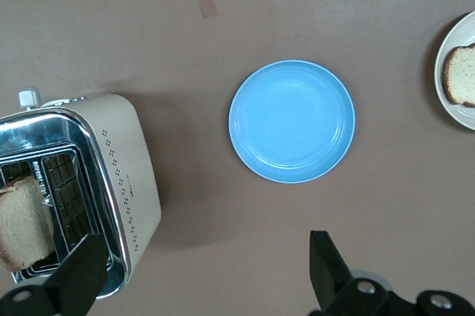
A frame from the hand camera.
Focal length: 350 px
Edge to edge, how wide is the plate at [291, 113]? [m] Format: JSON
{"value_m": 0.197}
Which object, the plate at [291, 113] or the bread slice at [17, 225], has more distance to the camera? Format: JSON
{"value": "plate"}
